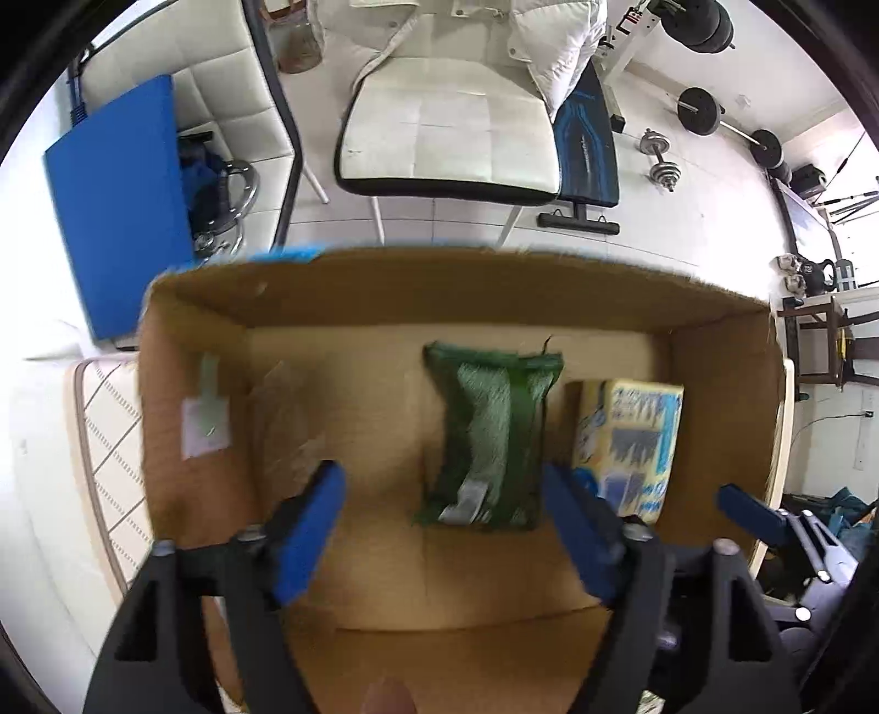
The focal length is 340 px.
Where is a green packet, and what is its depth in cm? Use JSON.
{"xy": [487, 484], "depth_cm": 17.2}
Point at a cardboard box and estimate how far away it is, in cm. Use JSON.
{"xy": [627, 430], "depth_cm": 17.2}
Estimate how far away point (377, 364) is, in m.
0.205
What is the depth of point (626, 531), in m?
0.073
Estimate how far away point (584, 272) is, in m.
0.116
